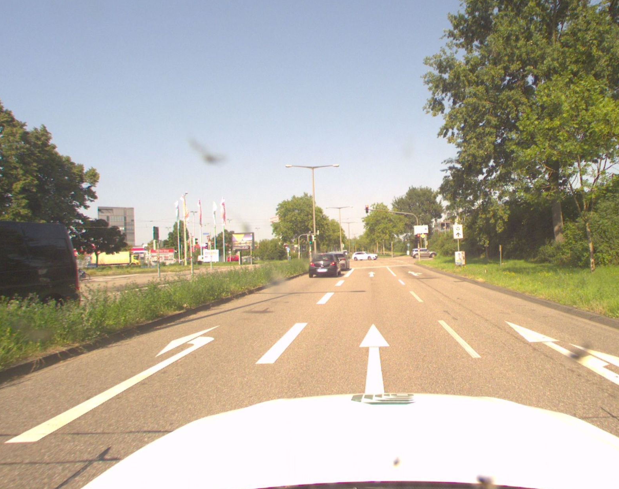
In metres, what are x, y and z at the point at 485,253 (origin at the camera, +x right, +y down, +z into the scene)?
(16.03, 0.79, 32.39)

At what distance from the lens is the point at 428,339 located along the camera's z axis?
619cm

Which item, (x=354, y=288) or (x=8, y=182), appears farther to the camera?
(x=8, y=182)

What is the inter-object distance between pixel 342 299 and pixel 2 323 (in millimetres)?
8164

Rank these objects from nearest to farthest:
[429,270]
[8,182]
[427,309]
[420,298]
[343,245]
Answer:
[427,309] < [420,298] < [429,270] < [8,182] < [343,245]

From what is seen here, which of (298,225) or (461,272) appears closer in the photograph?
(461,272)

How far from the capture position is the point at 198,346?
270 inches

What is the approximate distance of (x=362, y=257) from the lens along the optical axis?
63.1m

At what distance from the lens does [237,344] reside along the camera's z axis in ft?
22.3

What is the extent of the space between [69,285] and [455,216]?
25.9m

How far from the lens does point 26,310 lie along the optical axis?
22.2 ft

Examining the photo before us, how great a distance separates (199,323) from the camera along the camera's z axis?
9087 millimetres

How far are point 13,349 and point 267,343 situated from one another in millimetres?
3337

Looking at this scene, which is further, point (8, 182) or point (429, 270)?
point (8, 182)

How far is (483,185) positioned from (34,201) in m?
59.2

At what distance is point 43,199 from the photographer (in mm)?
60563

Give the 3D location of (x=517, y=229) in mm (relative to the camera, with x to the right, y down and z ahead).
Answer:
(18072, -1305, 30405)

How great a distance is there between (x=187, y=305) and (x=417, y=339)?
6398 millimetres

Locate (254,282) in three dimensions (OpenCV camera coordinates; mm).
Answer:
(-2015, 1499, 15918)

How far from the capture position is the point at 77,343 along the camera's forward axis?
22.1 feet

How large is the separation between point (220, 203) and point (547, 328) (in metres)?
67.8

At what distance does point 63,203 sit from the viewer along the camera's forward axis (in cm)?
6102

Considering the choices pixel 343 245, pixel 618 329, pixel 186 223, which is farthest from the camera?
pixel 343 245
